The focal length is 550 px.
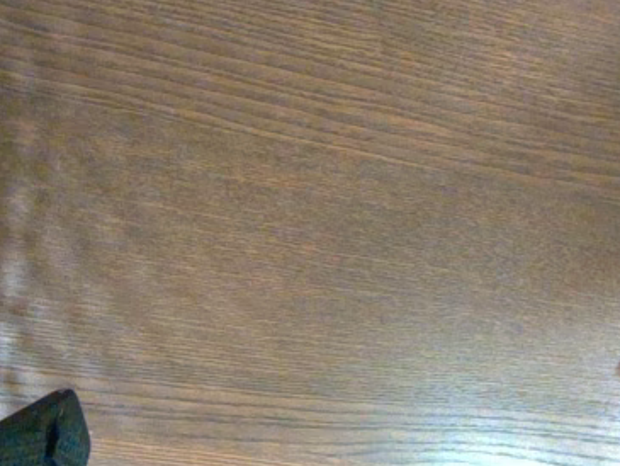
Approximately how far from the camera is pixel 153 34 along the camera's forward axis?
0.280 meters

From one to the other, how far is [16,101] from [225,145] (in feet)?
0.342

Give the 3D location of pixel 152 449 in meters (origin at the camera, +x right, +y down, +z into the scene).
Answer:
(-0.087, 0.120, 0.316)

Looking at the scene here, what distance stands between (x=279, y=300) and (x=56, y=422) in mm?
212

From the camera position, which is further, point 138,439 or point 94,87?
point 138,439

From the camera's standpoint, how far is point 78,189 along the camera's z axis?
0.961 feet

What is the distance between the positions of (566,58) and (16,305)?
0.318 meters

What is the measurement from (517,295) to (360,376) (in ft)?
0.324

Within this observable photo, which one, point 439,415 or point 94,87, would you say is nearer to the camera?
point 94,87

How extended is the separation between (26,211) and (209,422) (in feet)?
0.483

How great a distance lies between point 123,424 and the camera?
31.4 cm

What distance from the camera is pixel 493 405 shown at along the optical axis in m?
0.311

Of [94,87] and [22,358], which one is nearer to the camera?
[94,87]

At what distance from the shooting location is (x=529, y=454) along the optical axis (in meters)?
0.316

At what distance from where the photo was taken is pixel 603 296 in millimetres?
300

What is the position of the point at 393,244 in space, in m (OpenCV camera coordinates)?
(0.045, 0.006, 0.296)

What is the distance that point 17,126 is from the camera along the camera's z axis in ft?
0.945

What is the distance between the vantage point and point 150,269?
0.982ft

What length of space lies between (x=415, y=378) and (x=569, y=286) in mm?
102

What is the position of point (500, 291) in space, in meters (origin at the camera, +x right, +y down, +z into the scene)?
(0.106, 0.033, 0.300)

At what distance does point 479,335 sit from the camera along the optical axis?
0.998 feet
